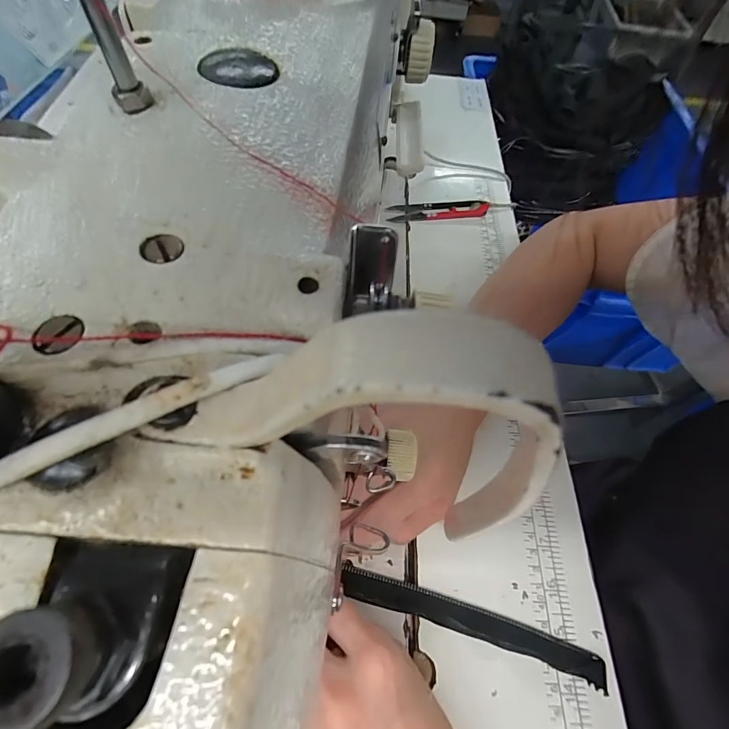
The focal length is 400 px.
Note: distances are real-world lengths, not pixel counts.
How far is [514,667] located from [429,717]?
3.12 inches

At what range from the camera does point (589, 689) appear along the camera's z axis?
0.710 feet

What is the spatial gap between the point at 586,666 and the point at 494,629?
53 millimetres

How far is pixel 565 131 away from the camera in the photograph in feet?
2.066

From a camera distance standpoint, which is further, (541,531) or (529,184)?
(529,184)

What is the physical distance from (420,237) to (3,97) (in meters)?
0.395

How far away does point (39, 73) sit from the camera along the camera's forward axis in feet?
1.191

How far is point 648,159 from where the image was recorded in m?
0.657

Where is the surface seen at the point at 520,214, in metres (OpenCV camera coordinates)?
(0.303, -0.291, 0.769)

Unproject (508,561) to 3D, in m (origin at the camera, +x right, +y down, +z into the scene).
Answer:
(0.091, 0.125, 0.252)

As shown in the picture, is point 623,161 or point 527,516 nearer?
point 527,516

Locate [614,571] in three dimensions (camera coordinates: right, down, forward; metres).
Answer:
(0.186, 0.154, 0.294)

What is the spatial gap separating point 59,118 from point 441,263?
50.3 cm

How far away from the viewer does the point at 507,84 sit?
24.10 inches

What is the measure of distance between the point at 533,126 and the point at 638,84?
0.554 ft

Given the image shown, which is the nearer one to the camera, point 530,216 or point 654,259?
point 654,259

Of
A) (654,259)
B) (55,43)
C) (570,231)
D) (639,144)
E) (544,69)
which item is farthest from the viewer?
(639,144)

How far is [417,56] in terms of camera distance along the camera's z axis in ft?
1.007

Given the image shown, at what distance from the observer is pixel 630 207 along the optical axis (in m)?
0.305

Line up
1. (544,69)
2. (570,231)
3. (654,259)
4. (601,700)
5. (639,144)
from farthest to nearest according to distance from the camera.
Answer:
(639,144)
(544,69)
(570,231)
(654,259)
(601,700)

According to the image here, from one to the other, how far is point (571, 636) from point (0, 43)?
0.630 metres

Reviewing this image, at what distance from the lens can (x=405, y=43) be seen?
0.306m

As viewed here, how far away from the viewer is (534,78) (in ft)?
2.007
